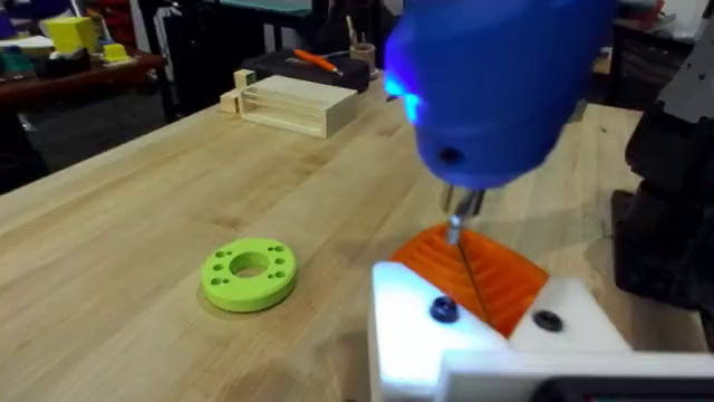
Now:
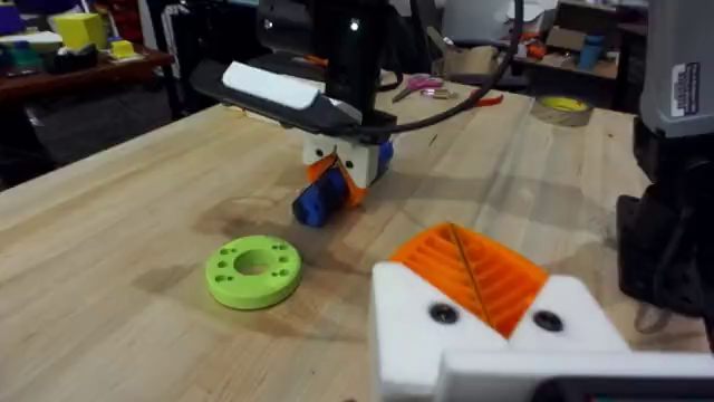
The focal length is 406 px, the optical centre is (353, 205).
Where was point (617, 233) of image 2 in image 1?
[612, 228]
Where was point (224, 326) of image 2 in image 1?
[221, 329]
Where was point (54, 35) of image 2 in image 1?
[45, 39]
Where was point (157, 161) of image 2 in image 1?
[152, 164]
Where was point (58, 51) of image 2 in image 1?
[50, 56]
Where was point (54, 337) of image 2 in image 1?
[49, 344]
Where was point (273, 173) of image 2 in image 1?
[268, 175]
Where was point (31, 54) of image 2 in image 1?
[23, 59]
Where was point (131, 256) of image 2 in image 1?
[126, 260]
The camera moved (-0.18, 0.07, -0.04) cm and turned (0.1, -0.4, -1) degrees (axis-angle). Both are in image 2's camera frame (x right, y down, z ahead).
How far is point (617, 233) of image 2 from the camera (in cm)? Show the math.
Same point in image 1: (612, 228)
Lens distortion: small
Without the rotation = (612, 228) rotated by (-0.1, 0.4, 1) degrees = (616, 233)
Parallax in x = 616 - 617 = -1 px, too small to triangulate
Depth by eye ≈ 47.2 cm
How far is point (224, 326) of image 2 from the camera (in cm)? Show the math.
Same point in image 1: (221, 329)
Lens distortion: small
Without the rotation = (221, 329) rotated by (-0.1, 0.4, 1) degrees = (222, 327)
Parallax in x = 222 - 224 = -2 px, too small to triangulate
Depth by eye ≈ 35.0 cm
